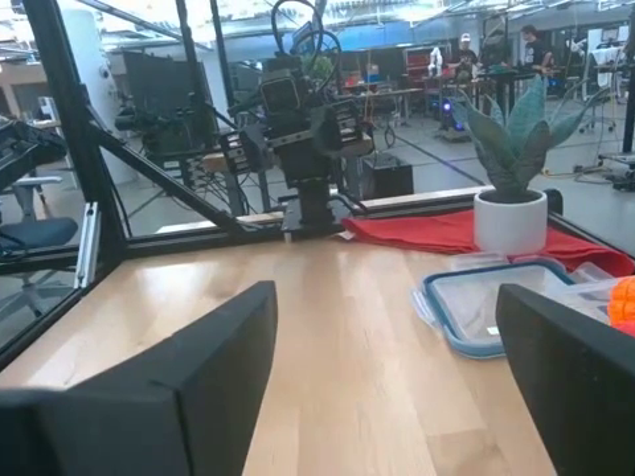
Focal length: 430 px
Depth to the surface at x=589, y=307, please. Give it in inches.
13.2 in
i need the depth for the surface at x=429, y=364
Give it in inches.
15.1 in
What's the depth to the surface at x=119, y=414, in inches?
1.8 in
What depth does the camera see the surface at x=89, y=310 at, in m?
0.607 m
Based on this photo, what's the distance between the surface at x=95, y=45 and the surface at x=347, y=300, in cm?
392.2 cm
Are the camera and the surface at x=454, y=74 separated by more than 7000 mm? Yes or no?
No
